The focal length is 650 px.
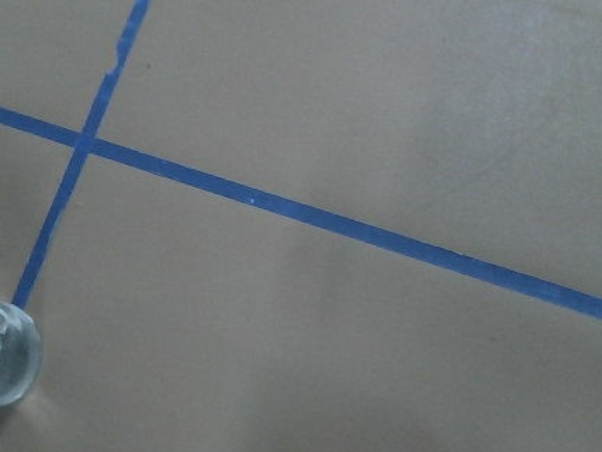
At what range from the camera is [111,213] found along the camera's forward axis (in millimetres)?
385

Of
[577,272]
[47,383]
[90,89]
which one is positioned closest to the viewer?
[577,272]

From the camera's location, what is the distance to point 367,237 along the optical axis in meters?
0.356

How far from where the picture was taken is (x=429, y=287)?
34.4 cm

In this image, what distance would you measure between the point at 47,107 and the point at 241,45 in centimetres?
12.7

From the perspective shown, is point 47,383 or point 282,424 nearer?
point 282,424

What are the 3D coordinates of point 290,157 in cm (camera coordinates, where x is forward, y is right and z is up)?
(37.3, -0.6, 3.9)

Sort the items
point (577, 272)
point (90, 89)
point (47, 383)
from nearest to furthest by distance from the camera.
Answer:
point (577, 272)
point (47, 383)
point (90, 89)

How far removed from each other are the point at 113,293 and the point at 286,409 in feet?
0.394

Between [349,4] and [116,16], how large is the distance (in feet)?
0.479

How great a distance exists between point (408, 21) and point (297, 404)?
0.735ft

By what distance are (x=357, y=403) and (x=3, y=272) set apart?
0.735ft

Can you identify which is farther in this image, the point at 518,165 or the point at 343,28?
the point at 343,28

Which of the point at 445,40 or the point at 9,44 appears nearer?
the point at 445,40

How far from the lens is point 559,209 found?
342mm

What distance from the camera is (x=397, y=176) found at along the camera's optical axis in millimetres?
360

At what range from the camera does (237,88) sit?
1.273 feet

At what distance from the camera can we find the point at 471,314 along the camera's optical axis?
33.8 centimetres

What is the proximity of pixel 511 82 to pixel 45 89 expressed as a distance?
0.916 ft

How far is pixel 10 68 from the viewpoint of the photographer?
419 mm

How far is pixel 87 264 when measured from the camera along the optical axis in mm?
380

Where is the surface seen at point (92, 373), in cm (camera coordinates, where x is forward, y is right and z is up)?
(36.6, -11.8, -8.4)

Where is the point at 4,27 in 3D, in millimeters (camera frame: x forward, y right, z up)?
(426, -191, 128)
